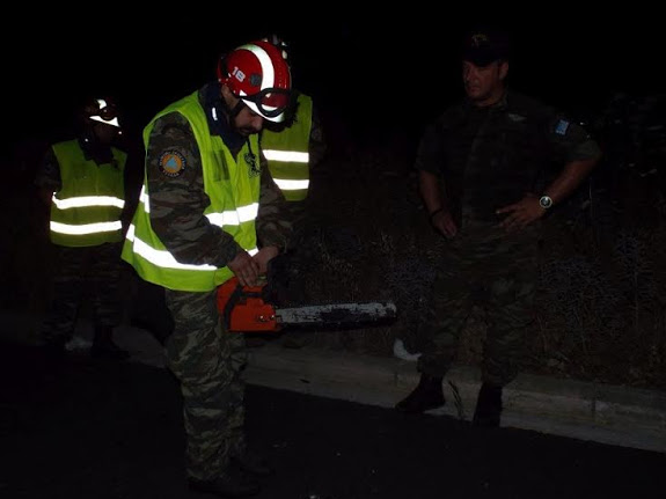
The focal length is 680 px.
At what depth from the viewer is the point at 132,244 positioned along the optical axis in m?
3.26

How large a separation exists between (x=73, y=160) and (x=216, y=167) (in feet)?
9.17

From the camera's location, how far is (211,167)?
9.73 feet

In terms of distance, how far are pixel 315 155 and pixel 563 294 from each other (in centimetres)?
208

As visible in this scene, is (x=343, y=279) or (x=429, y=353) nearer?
(x=429, y=353)

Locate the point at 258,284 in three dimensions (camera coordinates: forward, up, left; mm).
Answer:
(3203, -162, 346)

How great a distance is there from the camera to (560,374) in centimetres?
450

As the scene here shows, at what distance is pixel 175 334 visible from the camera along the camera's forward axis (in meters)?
3.17

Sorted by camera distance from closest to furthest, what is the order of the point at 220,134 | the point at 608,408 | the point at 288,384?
the point at 220,134 < the point at 608,408 < the point at 288,384

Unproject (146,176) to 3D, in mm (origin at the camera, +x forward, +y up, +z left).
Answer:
(2971, 316, 807)

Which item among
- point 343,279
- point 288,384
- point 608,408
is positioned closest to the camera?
point 608,408

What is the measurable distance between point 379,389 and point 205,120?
2.42 m

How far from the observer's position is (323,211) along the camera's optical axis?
7362mm

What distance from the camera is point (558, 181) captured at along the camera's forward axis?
12.6 feet

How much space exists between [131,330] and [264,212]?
287 centimetres

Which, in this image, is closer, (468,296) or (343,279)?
(468,296)

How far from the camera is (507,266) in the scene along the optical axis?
404cm

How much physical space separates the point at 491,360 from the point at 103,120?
343 centimetres

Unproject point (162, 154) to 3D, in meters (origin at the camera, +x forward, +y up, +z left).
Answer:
(2.85, 0.39, 0.71)

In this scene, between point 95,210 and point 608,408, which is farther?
point 95,210

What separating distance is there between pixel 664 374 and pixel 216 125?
316cm

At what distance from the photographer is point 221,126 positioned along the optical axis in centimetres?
302

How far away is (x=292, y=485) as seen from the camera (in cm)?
347
